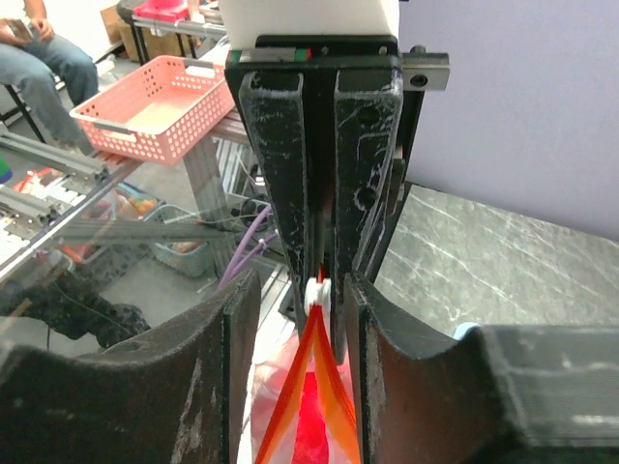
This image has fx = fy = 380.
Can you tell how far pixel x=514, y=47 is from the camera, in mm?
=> Roughly 532 millimeters.
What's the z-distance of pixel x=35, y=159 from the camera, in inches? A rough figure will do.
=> Roughly 29 inches from the viewpoint.
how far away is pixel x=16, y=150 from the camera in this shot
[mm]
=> Somewhere near 743 millimeters.
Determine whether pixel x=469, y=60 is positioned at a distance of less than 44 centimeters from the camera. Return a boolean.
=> false
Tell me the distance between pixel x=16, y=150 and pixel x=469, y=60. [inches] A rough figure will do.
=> Looks like 33 inches.
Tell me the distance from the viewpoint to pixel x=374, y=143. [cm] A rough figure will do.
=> That's 13 centimeters.
